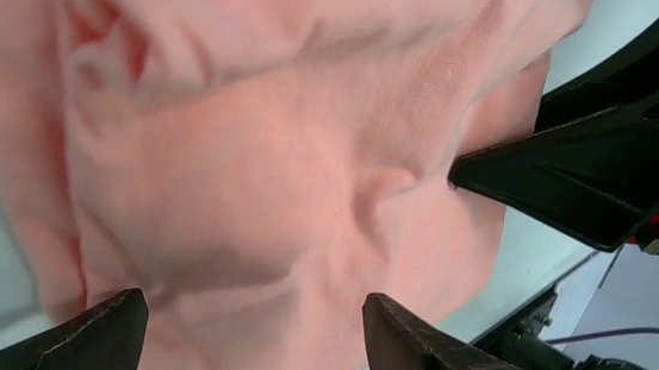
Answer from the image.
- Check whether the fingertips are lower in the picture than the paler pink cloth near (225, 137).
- yep
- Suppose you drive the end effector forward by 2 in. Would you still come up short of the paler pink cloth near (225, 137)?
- nope
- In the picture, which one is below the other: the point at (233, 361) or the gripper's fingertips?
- the point at (233, 361)
